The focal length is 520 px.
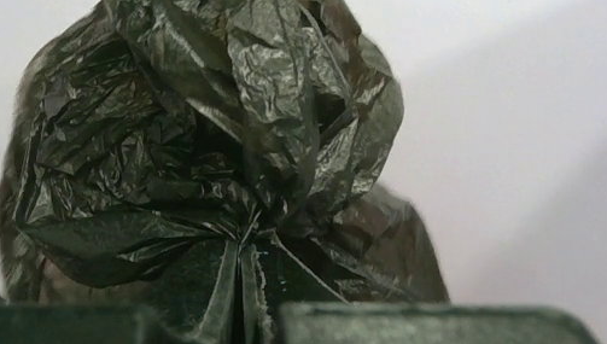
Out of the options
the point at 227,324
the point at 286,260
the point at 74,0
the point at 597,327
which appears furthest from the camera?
the point at 597,327

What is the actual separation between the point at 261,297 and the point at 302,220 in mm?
40

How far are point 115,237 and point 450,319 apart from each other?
3.69 inches

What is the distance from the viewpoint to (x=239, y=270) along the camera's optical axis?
0.306 feet

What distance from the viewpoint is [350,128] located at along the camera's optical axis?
0.411ft

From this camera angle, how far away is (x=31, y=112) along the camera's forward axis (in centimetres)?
11.8

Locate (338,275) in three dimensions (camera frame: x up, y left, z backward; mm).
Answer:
(-24, -8, -126)

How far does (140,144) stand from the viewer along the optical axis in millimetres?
116

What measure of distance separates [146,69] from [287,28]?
33 mm

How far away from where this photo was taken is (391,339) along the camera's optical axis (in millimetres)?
33

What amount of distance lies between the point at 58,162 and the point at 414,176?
22.80 inches

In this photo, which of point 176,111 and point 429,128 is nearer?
point 176,111

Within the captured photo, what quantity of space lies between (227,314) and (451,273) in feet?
2.188

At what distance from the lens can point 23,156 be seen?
4.71 inches

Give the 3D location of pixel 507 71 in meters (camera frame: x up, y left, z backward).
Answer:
(0.116, -0.230, -0.623)

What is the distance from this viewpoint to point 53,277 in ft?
0.394

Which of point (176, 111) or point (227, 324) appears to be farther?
point (176, 111)

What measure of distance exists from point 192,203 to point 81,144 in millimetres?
30

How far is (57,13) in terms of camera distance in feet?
2.005

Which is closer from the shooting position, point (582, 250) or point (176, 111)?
point (176, 111)

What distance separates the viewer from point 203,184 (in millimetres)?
115

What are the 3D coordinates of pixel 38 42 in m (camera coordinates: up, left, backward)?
(0.164, 0.339, -0.621)

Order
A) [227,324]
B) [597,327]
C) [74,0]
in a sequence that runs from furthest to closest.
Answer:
[597,327] → [74,0] → [227,324]
